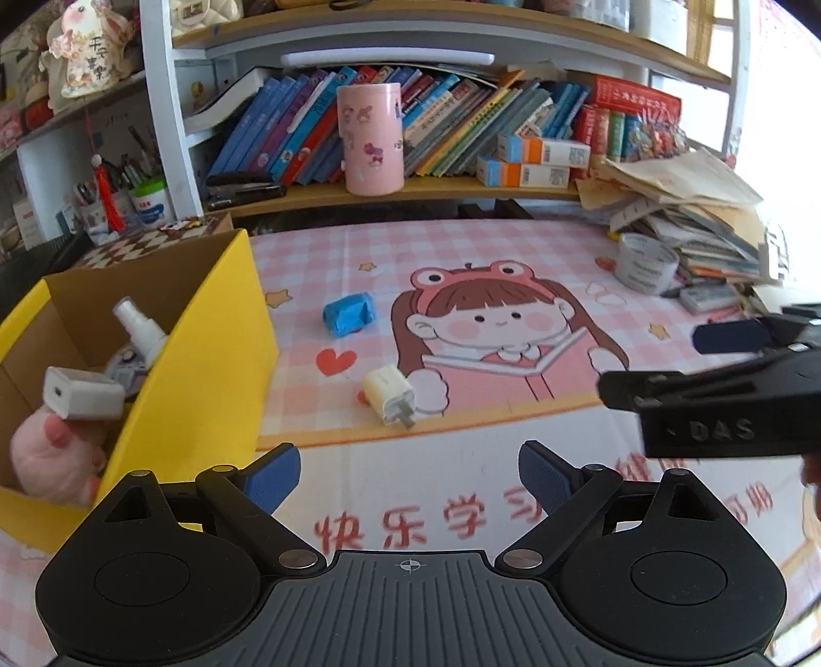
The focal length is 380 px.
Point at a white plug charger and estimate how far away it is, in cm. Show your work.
Pixel: (390, 395)
Edge pixels: (372, 370), (412, 426)
Span in the image = sqrt((412 - 372)**2 + (426 - 370)**2) = 69 px
Actual span ~ 4.6 cm
Distance from the camera = focal length * actual span / span in the image = 380 * 4.6 / 69 = 25.3 cm
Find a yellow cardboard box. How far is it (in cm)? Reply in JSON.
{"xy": [216, 359], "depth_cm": 19.3}
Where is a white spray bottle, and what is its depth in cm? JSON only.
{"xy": [141, 329], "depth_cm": 20.4}
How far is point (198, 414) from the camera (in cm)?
16.6
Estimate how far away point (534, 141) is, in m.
0.490
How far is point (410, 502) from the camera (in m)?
0.216
